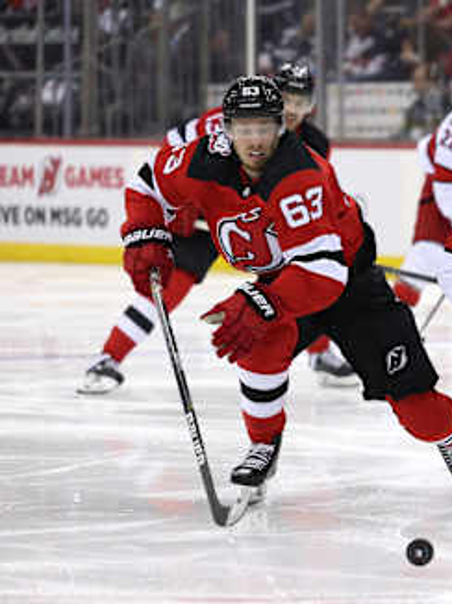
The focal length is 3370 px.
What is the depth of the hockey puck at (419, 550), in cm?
673.0
